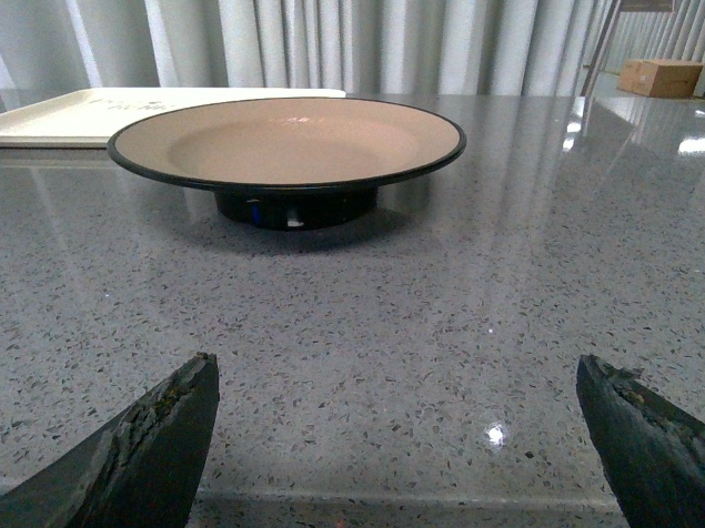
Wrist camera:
estimated depth of the surface at 290,417: 5.9 inches.
closer to camera (the surface at 148,99 vs the surface at 158,483): The surface at 158,483.
the surface at 322,293 depth: 8.5 inches.
lens-to-surface at 335,300 distance: 8.3 inches.
the surface at 441,240 or the surface at 92,207 farther away: The surface at 92,207.
